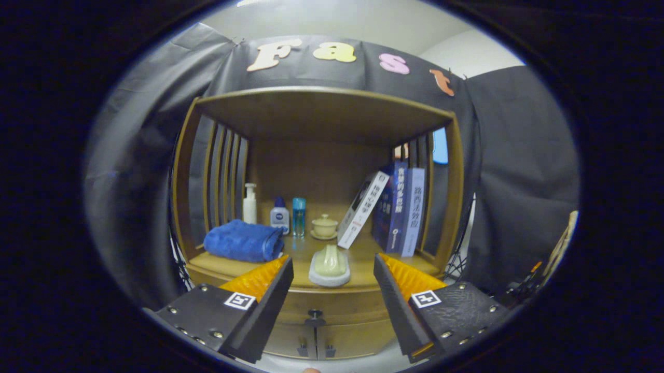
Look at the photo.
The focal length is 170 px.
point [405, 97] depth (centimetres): 68
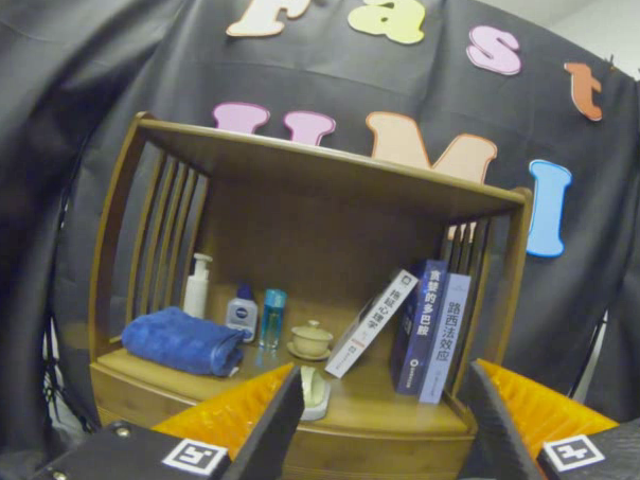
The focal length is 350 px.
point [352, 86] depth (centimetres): 81
